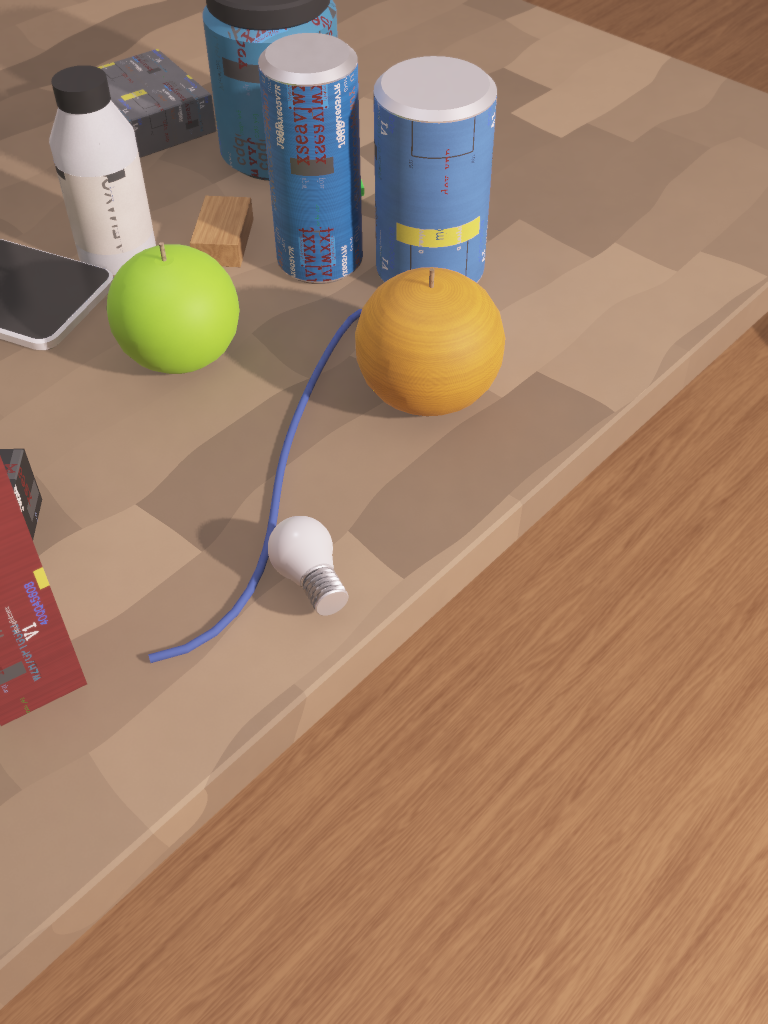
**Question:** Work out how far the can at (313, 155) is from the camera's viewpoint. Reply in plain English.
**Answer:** The can at (313, 155) has a depth from the camera of 608mm.

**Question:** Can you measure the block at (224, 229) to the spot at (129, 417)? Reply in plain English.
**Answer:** distance from the block at (224, 229) to the spot at (129, 417) is roughly 155mm

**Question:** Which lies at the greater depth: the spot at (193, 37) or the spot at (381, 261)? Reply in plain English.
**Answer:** Ranking the spot at (193, 37) and the spot at (381, 261) by depth, the farther comes out as the spot at (193, 37).

